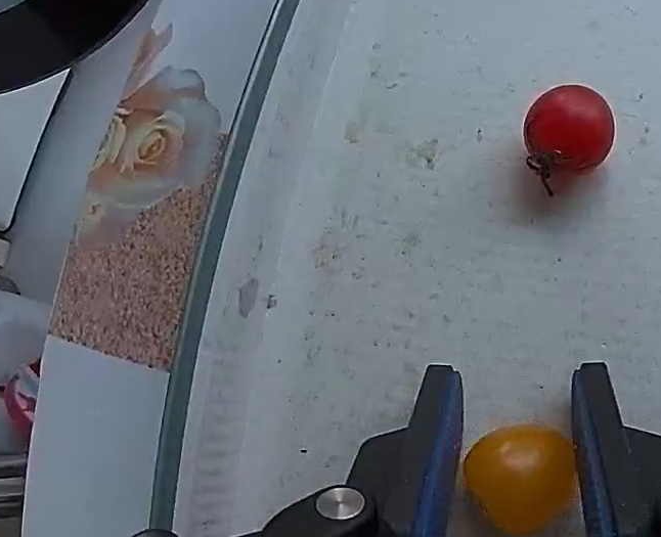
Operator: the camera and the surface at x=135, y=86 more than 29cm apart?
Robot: Nope
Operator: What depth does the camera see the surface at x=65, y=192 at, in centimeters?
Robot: 87.7cm, roughly.
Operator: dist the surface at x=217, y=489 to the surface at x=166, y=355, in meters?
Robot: Somewhere around 0.038m.
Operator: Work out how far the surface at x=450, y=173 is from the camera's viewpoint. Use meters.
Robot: The surface at x=450, y=173 sits about 0.143m away.
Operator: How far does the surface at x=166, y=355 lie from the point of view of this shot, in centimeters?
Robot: I'd say 15.7cm.
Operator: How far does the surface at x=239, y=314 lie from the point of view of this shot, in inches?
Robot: Estimated at 5.4in.
